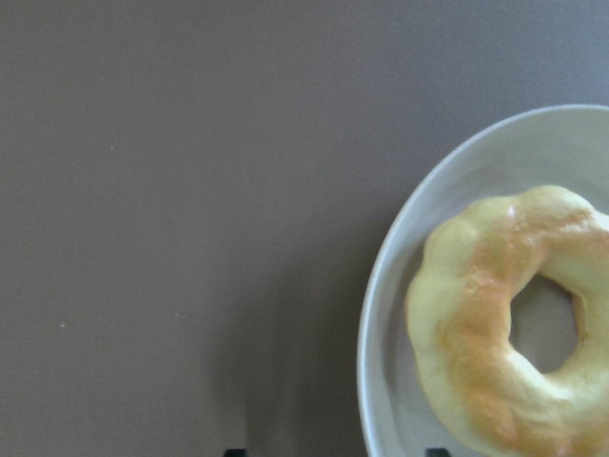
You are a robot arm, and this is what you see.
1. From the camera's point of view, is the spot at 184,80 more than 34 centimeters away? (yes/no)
no
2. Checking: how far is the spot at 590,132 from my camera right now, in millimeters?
182
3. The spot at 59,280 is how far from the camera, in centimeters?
15.6
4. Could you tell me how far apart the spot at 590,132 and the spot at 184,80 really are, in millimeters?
167
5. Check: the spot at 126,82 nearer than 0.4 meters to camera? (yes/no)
yes
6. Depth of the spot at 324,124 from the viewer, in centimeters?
18.3
